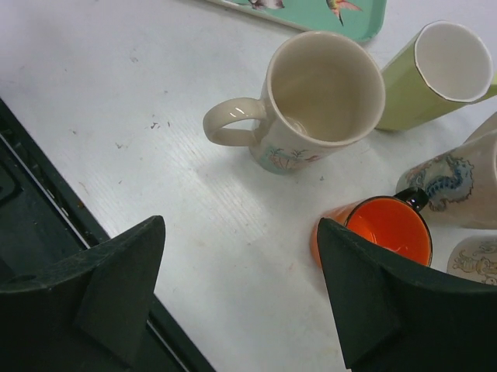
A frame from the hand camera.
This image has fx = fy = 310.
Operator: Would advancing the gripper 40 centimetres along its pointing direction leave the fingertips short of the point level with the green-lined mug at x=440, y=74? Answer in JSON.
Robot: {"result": false}
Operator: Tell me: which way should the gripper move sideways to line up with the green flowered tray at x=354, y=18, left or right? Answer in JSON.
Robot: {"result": "right"}
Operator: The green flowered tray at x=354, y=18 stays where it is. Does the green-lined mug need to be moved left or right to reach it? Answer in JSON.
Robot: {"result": "left"}
